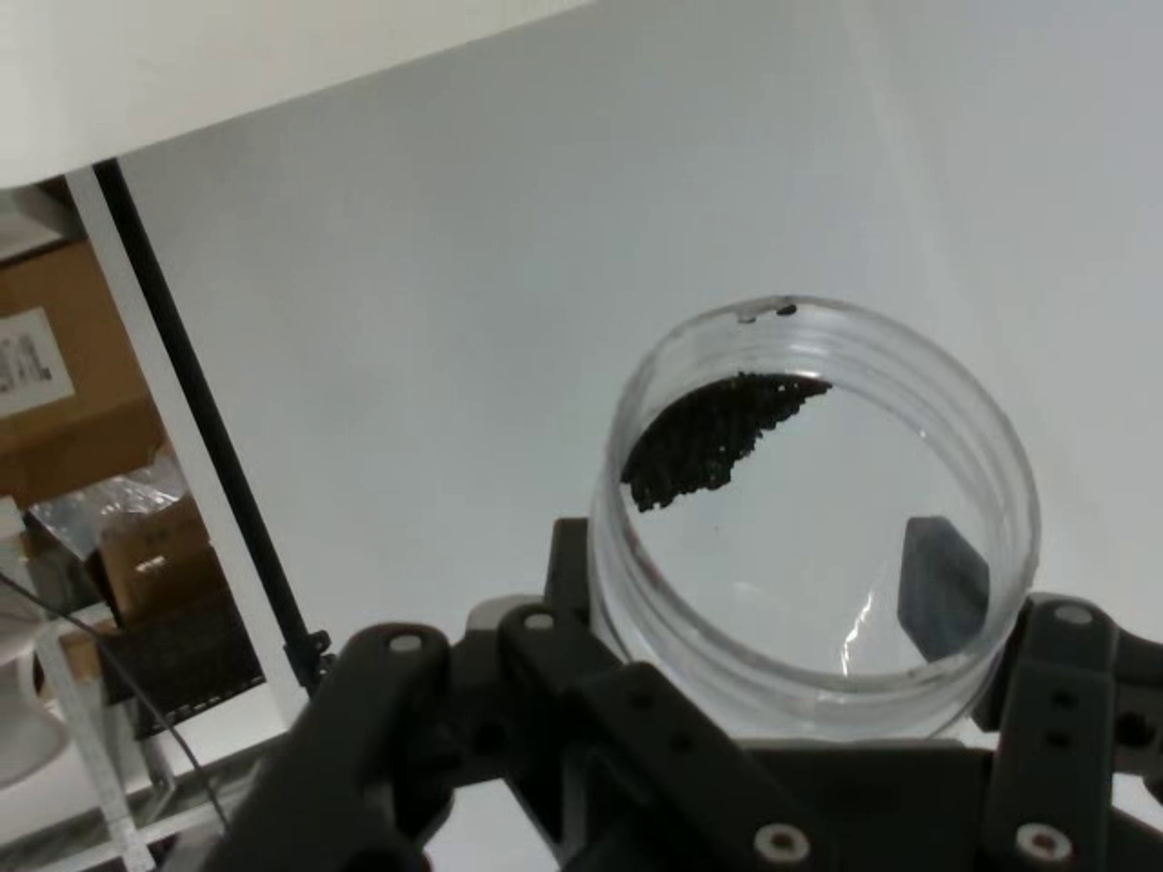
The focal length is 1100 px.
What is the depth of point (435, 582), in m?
1.005
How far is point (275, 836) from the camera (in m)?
0.103
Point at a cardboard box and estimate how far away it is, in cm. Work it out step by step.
Pixel: (79, 416)
Edge pixels: (13, 266), (89, 482)
Apparent size = √((89 - 13)² + (482 - 266)²) = 229 px
Actual size ≈ 23.4 cm
Distance = focal length · actual size / apparent size = 1100 · 23.4 / 229 = 112.4 cm
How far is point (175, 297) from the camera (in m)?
0.990
